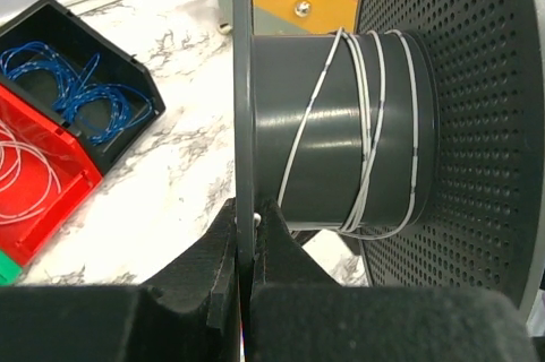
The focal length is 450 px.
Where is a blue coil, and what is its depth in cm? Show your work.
Pixel: (79, 91)
Endpoints: (25, 44), (130, 126)
Span in the image = √((130 - 25)² + (126 - 44)²) = 133 px
Actual span ≈ 15.1 cm
Distance = focal length × actual span / span in the image = 450 × 15.1 / 133 = 51.1 cm
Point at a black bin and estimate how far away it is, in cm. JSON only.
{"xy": [47, 22], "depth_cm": 51.5}
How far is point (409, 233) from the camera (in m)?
0.173
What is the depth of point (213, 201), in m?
0.572
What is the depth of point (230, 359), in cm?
9.0
